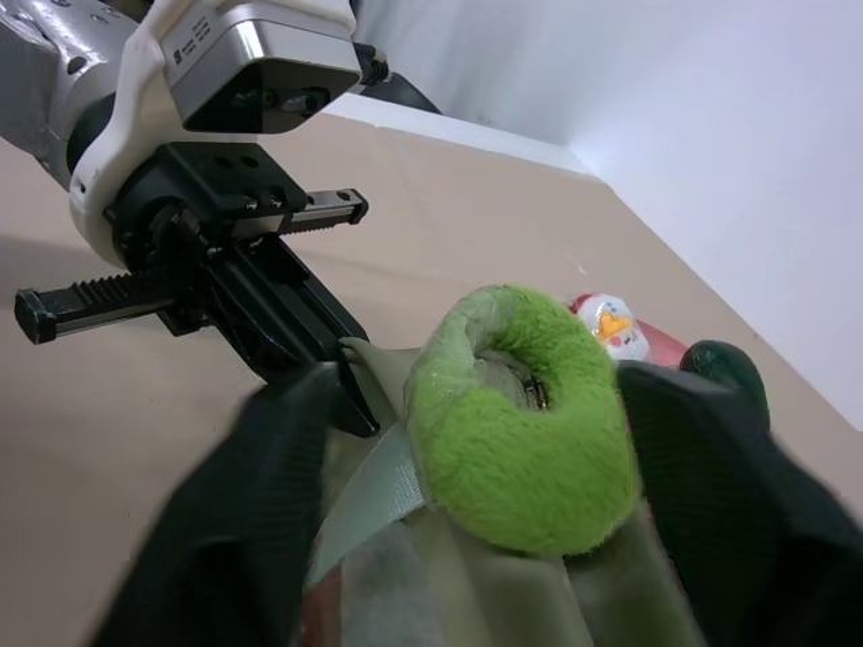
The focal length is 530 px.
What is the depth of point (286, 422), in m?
0.080
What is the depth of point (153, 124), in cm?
14.5
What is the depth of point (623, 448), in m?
0.097
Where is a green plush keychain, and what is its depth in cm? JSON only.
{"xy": [537, 479], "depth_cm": 9.2}
